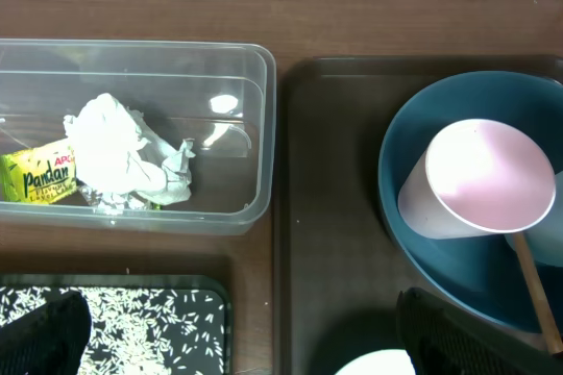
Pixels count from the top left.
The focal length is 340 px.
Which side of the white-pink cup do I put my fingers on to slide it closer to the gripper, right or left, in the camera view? right
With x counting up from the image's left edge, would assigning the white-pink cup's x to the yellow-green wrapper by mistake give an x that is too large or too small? too large
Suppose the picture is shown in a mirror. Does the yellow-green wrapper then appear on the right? yes
